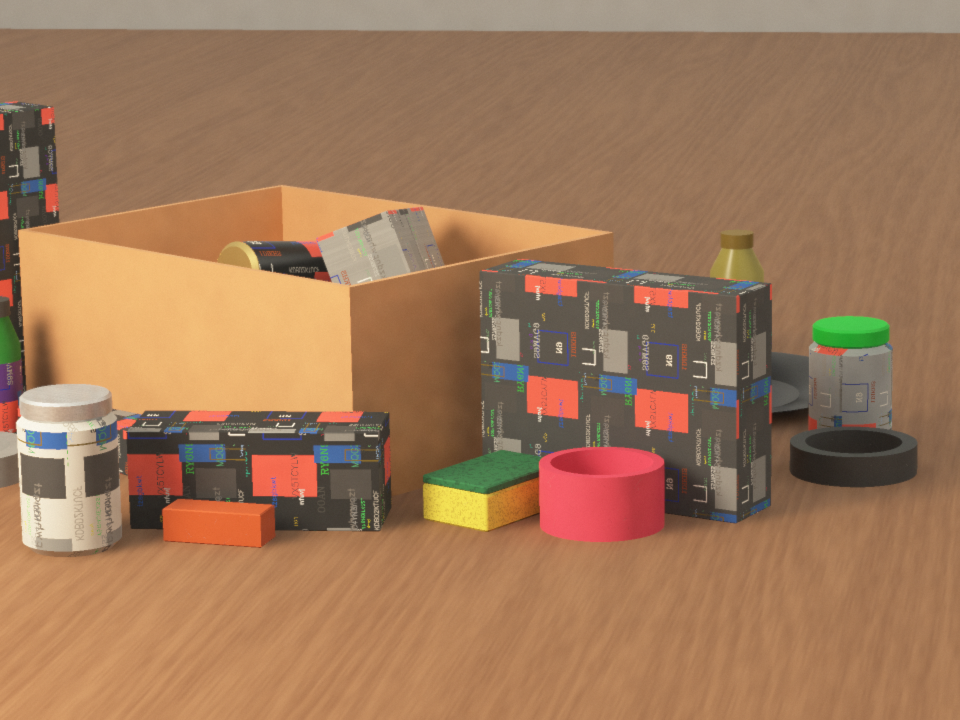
I'm wondering how far the box at <264, 465> is from point <946, 194>. (Unit: feet) Roughly is fine.
=> 5 feet.
What is the depth value of point <506, 489>? (Unit: feet) Roughly is fine.
=> 7 feet.
Looking at this photo, is point <751, 315> farther from the camera than point <305, 212>? (Y/N)
=> N.
